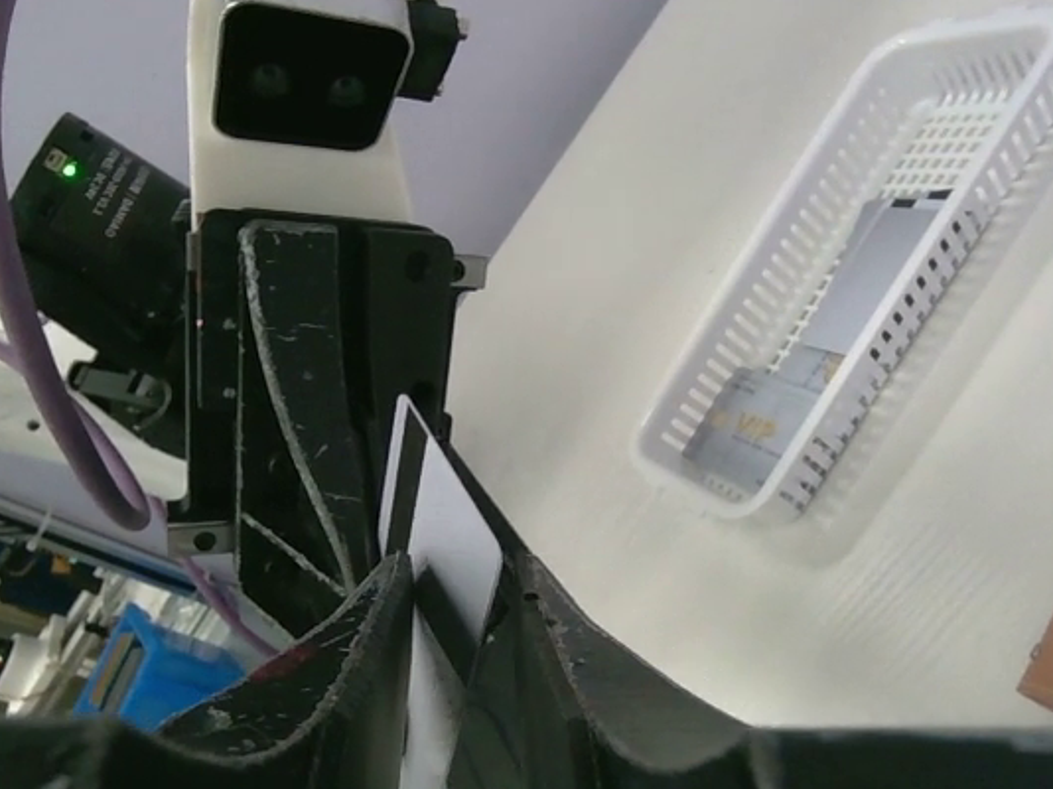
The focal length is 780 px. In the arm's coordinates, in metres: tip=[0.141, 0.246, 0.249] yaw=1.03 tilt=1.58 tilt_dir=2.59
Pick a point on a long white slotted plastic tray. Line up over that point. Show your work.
Long white slotted plastic tray: at (949, 109)
Spot straight below the gripper: (463, 571)
Gap right in the image ≈ 0.133 m
Gap up in the image ≈ 0.327 m
Image right, in the arm's axes = (cos(yaw), sin(yaw)) = (cos(1.03), sin(1.03)) = (0.515, 0.857)
Image up, in the arm's axes = (-sin(yaw), cos(yaw)) = (-0.857, 0.515)
Move = gap right × image right + gap up × image up = 0.133 × (0.515, 0.857) + 0.327 × (-0.857, 0.515) = (-0.212, 0.282) m
New position = tip + move = (0.141, 0.246) + (-0.212, 0.282) = (-0.071, 0.528) m
Distance to move = √((-0.212)² + 0.282²) = 0.353 m
Already lined up (within 0.02 m)? 0.353 ≥ 0.02, so no
